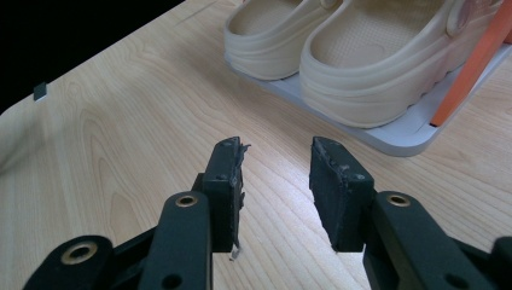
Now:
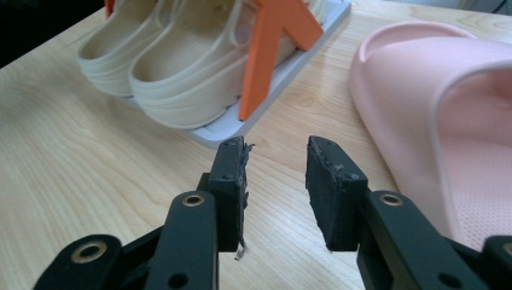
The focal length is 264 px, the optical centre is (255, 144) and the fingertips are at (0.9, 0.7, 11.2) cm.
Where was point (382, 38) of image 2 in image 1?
out of view
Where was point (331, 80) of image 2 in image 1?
out of view
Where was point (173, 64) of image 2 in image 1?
[342, 49]
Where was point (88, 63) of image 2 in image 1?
[240, 39]
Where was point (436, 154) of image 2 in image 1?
out of view
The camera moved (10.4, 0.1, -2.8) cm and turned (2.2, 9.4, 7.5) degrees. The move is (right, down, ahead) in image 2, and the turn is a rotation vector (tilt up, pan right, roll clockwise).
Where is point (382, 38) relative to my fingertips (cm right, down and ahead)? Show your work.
Match in image 1: out of view, so can't triangulate
Depth by eye ≈ 22.0 cm
Right of the camera ≈ 10.7 cm
Down from the camera ≈ -9.0 cm
Offset = (right, down, depth) - fingertips = (10.7, -9.0, 22.0) - (0.9, 0.7, 11.2) = (9.8, -9.7, 10.8) cm
If I closed now, would that point be between the fingertips? no
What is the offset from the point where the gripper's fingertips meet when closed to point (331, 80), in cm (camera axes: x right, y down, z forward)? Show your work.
Match in image 1: out of view, so can't triangulate
Depth by eye ≈ 25.7 cm
Right of the camera = (x - centre x) · depth / focal length = (331 - 255) · 25.7 / 264 = 7.4 cm
Down from the camera = (y - centre y) · depth / focal length = (80 - 144) · 25.7 / 264 = -6.2 cm
Offset = (right, down, depth) - fingertips = (7.4, -6.2, 25.7) - (0.9, 0.7, 11.2) = (6.5, -6.9, 14.5) cm
If I closed now, would that point be between the fingertips? no
